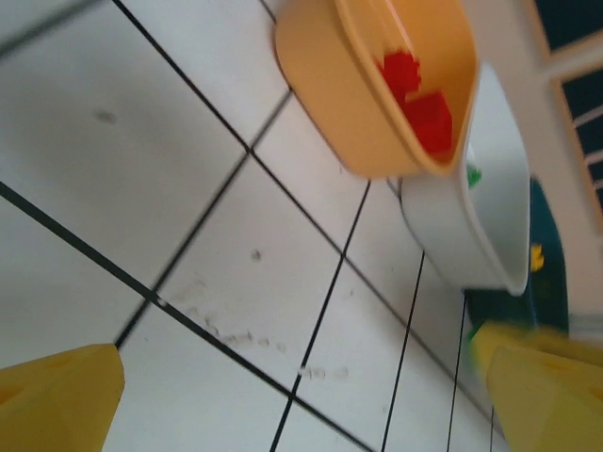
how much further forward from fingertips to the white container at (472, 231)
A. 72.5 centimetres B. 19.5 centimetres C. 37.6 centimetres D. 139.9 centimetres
B. 19.5 centimetres
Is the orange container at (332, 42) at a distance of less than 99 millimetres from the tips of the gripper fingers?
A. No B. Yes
A. No
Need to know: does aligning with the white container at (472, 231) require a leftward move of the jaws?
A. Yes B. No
B. No
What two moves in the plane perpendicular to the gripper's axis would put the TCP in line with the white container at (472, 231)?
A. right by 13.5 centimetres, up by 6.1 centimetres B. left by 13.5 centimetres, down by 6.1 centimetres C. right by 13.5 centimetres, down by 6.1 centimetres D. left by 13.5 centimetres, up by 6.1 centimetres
C. right by 13.5 centimetres, down by 6.1 centimetres
